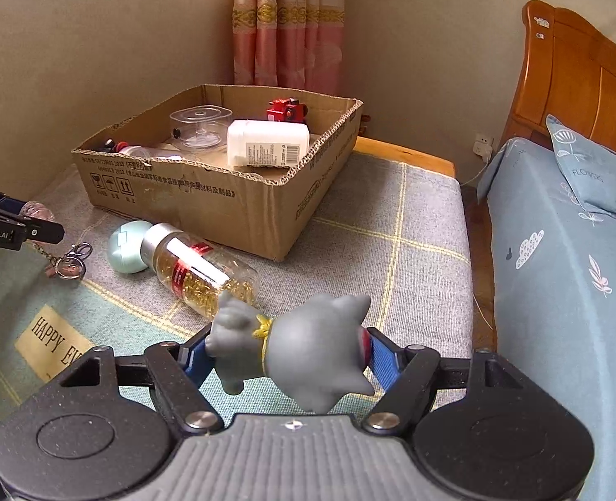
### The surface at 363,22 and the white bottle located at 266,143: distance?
114cm

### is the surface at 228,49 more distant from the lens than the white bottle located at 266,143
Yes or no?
Yes

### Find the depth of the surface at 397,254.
27cm

